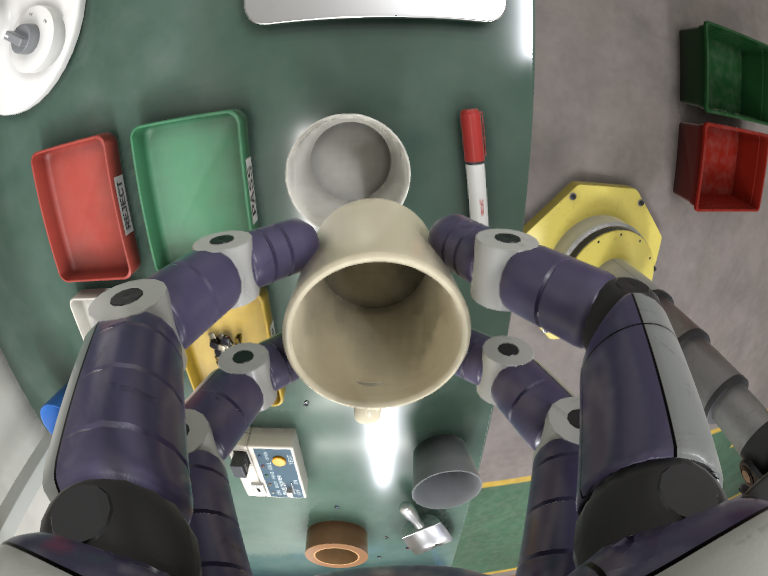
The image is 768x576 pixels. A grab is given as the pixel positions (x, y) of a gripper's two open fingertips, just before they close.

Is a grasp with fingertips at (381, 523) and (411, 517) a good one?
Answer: No

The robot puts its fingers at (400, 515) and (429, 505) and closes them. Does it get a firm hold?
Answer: Yes

